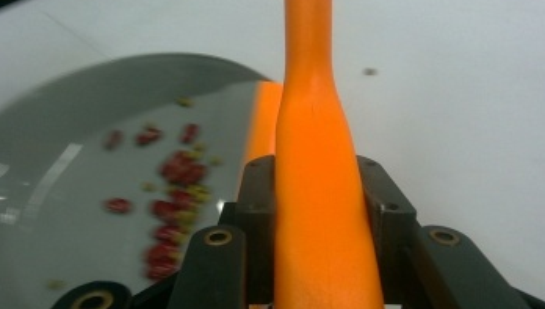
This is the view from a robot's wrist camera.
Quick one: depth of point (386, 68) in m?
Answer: 0.217
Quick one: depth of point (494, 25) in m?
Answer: 0.229
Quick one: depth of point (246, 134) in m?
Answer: 0.196
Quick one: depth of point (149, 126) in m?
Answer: 0.213
